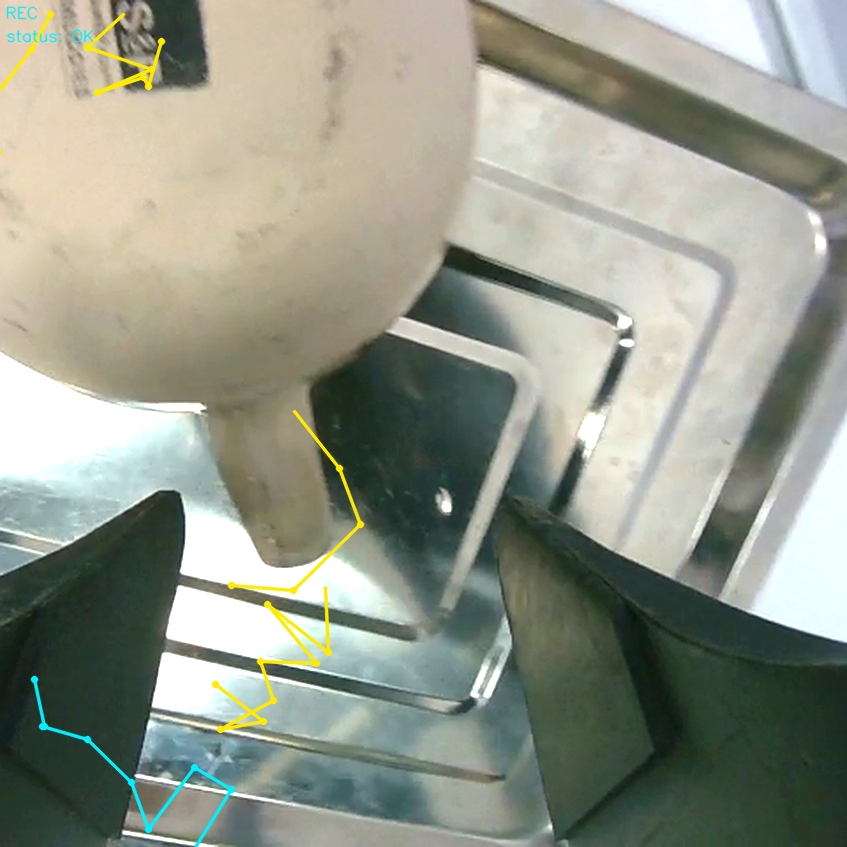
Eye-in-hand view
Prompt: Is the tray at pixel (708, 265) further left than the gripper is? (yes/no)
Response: no

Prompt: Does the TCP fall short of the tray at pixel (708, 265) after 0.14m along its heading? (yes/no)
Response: no

